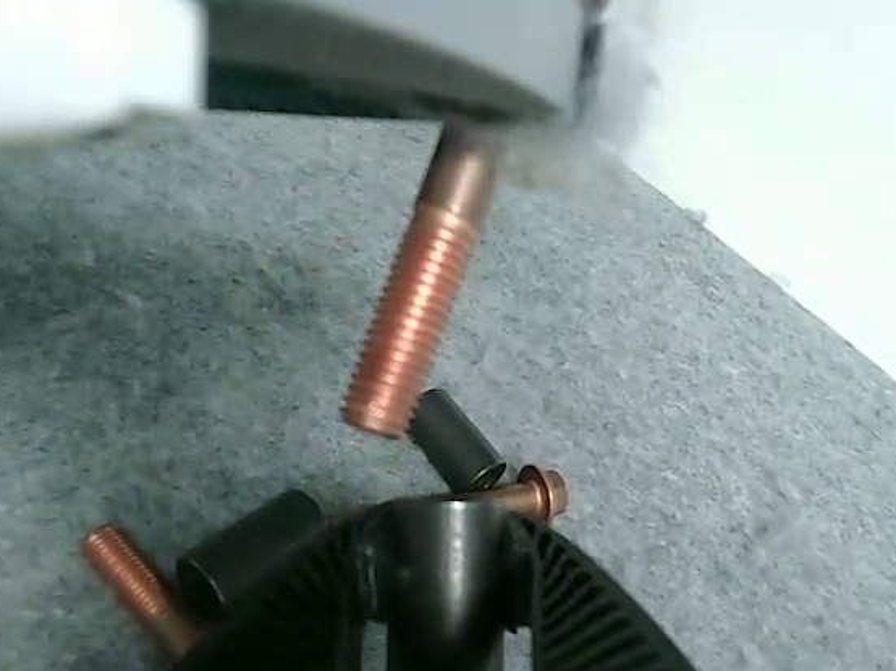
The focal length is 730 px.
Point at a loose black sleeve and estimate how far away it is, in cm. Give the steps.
Position in the image: (455, 442)
Endpoints: (431, 463), (474, 426)
Span in pixels = sqrt((474 - 431)**2 + (463 - 426)**2) = 57 px
Real span ~ 1.8 cm
Depth = focal length * real span / span in pixels = 730 * 1.8 / 57 = 23.1 cm
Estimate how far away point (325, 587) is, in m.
0.102
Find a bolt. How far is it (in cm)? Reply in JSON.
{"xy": [536, 490], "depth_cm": 22.5}
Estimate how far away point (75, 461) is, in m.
0.187
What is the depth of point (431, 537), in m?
0.111
